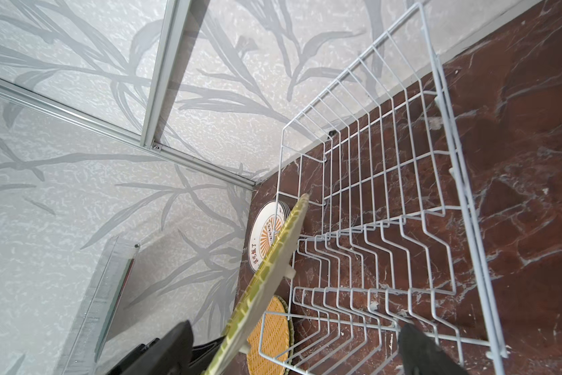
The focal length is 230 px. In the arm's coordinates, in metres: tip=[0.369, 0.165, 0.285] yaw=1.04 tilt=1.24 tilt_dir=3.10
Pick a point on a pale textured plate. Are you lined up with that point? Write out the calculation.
Pale textured plate: at (274, 267)
Spot straight below the gripper: (508, 341)
Offset right in the image ≈ -0.034 m
Offset up in the image ≈ 0.034 m
Image right, in the arm's axes = (cos(yaw), sin(yaw)) = (cos(1.04), sin(1.04)) = (0.506, 0.862)
Image up, in the arm's axes = (-sin(yaw), cos(yaw)) = (-0.862, 0.506)
Move = offset right · image right + offset up · image up = -0.034 · (0.506, 0.862) + 0.034 · (-0.862, 0.506) = (-0.047, -0.012) m
Target = tip + move = (0.369, 0.165) + (-0.047, -0.012) = (0.322, 0.153) m
Length of the move = √((-0.047)² + (-0.012)²) = 0.049 m
Lined up (within 0.02 m)? 0.049 ≥ 0.02, so no
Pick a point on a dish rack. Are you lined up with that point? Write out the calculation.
Dish rack: at (411, 209)
Spot straight below the gripper: (508, 341)
Offset right in the image ≈ -0.059 m
Offset up in the image ≈ 0.171 m
Image right, in the arm's axes = (cos(yaw), sin(yaw)) = (cos(1.04), sin(1.04)) = (0.506, 0.862)
Image up, in the arm's axes = (-sin(yaw), cos(yaw)) = (-0.862, 0.506)
Move = offset right · image right + offset up · image up = -0.059 · (0.506, 0.862) + 0.171 · (-0.862, 0.506) = (-0.177, 0.036) m
Target = tip + move = (0.369, 0.165) + (-0.177, 0.036) = (0.192, 0.201) m
Length of the move = √((-0.177)² + 0.036²) = 0.181 m
Lined up (within 0.02 m)? 0.181 ≥ 0.02, so no
